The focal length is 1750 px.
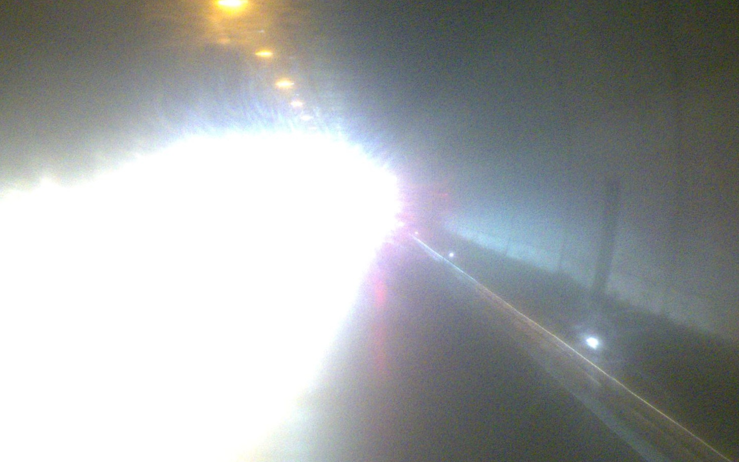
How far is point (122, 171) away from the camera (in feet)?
70.7

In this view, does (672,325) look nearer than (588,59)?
Yes

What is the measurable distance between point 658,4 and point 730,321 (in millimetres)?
4949

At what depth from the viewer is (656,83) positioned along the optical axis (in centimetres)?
2104

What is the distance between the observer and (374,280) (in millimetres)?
39524

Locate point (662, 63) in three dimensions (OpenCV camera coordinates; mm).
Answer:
(3373, -1911, 20055)

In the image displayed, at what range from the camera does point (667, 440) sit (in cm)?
1094

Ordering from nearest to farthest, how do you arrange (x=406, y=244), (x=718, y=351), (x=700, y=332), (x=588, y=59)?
(x=718, y=351)
(x=700, y=332)
(x=588, y=59)
(x=406, y=244)

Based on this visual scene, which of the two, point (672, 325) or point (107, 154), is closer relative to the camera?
point (672, 325)

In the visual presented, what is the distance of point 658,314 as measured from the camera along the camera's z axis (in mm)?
19681

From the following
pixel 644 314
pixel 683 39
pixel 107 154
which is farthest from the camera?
pixel 107 154

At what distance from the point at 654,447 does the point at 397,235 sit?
28.6 m

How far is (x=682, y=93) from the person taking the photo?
1923 centimetres

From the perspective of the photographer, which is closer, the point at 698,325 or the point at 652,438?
the point at 652,438

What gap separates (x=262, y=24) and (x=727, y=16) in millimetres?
19948

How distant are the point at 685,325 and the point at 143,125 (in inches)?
298

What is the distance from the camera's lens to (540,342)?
18210 mm

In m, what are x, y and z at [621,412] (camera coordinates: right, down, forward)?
(1.81, 1.30, 12.58)

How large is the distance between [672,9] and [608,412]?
25.2 feet

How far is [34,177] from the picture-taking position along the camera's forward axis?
70.1ft

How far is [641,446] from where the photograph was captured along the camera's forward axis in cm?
1076

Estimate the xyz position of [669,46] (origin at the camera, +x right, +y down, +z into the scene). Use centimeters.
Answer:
(342, -209, 1988)

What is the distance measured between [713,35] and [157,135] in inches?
295
